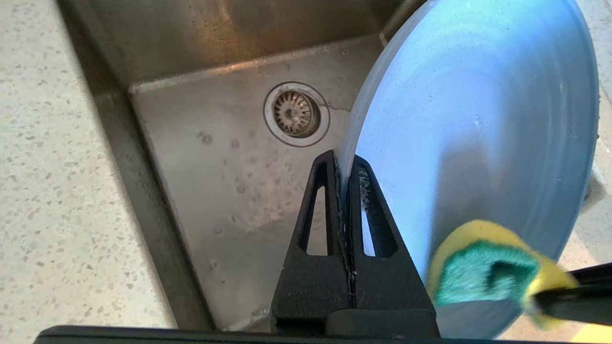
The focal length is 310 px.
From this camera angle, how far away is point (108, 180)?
0.739 ft

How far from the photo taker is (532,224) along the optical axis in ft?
0.687

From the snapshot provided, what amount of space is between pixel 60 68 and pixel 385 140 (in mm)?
249

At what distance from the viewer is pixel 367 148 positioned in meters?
0.149

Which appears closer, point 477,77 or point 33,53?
point 477,77

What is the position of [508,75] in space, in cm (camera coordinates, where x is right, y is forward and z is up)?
(11.8, 18.2, 6.0)

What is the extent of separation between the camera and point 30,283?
0.195m

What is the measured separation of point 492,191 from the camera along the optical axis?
0.666ft

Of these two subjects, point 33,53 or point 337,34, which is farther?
point 337,34

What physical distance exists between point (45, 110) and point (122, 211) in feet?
0.304

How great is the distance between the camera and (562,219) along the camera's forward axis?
0.668 feet

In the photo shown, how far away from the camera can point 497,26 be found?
163 mm

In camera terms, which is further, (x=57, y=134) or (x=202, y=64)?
(x=202, y=64)

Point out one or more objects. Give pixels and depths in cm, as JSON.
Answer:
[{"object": "drain strainer", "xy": [293, 113], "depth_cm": 54.1}]

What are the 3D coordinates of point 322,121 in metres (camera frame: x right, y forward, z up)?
(0.027, 0.557, 0.099)

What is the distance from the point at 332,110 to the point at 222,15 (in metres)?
0.247

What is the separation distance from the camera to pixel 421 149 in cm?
17.0

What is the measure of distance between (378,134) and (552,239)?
151 mm
